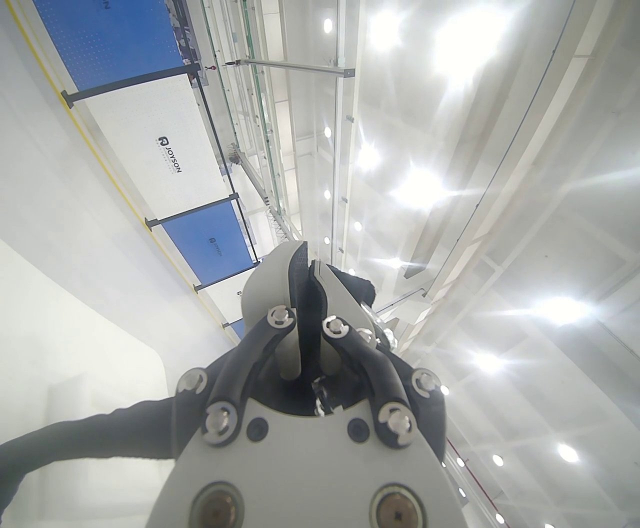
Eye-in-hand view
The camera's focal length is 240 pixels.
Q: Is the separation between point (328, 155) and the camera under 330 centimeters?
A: No.
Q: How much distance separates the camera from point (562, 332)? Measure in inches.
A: About 128.3 inches.
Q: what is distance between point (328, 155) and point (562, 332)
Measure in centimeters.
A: About 521.7 centimeters.
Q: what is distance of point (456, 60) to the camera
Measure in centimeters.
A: About 281.1 centimeters.
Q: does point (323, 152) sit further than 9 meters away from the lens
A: No.
